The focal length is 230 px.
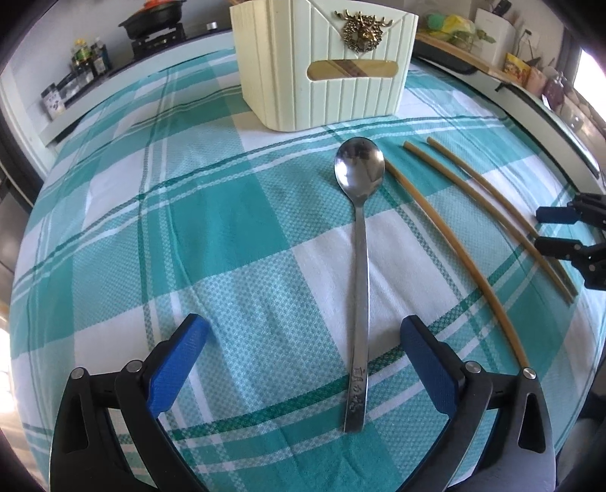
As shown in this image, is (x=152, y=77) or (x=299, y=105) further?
(x=152, y=77)

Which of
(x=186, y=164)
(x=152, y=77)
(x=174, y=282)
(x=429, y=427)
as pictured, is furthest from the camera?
(x=152, y=77)

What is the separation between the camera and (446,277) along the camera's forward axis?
0.121 metres

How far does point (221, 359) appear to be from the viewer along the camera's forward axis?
0.333 feet

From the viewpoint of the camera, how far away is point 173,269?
0.126 metres

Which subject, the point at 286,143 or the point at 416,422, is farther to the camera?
the point at 286,143

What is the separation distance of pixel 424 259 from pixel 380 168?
0.218 ft

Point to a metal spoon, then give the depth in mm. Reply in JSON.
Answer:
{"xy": [360, 260], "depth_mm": 128}

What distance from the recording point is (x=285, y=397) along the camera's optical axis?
0.094m

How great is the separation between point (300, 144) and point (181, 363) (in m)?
0.175

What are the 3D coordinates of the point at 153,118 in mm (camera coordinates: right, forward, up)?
(-198, 231, 177)

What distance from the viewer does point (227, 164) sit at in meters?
0.171

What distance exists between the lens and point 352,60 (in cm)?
14.5

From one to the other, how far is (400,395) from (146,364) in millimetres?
113

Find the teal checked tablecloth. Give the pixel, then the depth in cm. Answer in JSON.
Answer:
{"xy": [227, 226], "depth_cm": 14.1}

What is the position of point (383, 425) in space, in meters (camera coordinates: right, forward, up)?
(0.039, 0.084, -0.084)

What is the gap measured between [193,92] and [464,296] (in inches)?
15.68

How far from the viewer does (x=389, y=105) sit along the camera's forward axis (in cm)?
19.9

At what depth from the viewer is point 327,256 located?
0.426 ft
